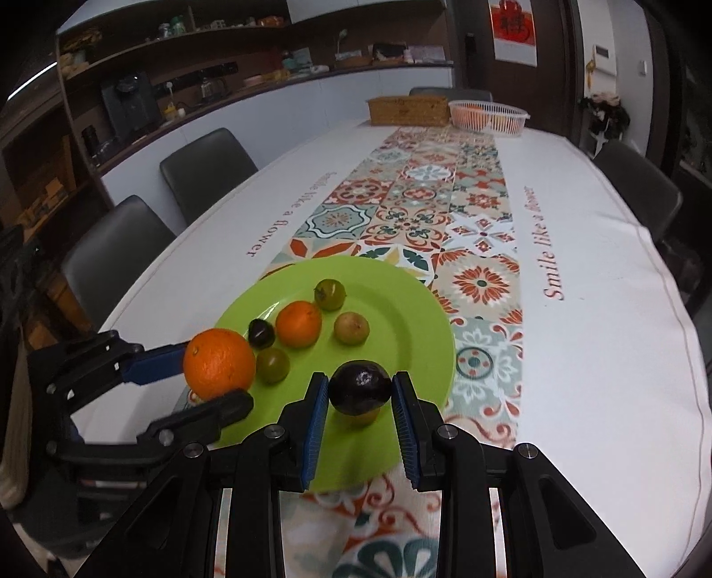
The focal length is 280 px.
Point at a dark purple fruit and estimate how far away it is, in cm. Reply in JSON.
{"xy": [359, 387], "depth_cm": 10.9}
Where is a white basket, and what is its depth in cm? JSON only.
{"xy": [487, 117], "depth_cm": 60.0}
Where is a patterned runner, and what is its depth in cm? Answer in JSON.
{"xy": [423, 209], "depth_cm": 36.0}
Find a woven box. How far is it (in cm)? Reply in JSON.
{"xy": [407, 110], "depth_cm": 69.5}
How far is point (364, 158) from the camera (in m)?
0.544
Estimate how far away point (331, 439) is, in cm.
17.2
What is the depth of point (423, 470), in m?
0.065
